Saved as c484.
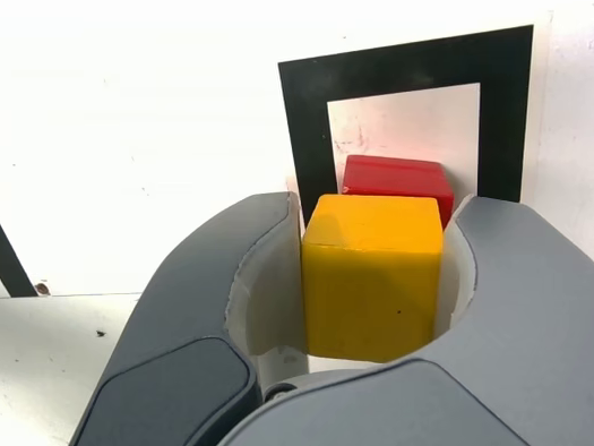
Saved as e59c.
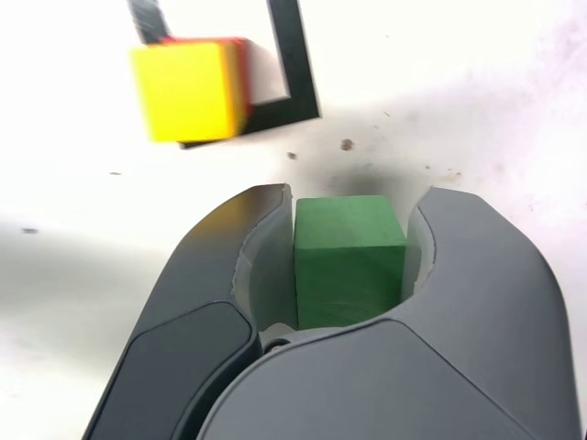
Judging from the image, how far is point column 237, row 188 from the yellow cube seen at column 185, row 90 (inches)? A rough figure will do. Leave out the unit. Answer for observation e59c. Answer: 4
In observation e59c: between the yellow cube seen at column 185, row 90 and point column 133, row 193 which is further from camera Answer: point column 133, row 193
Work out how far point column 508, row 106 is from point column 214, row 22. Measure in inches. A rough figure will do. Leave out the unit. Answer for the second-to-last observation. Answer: 5
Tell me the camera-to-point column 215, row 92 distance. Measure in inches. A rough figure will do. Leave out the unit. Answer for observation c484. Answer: 8
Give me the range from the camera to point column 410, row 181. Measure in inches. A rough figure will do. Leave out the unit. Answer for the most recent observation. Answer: 10
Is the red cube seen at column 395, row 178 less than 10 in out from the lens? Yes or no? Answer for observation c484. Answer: yes
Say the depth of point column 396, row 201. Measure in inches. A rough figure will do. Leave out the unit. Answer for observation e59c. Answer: 10
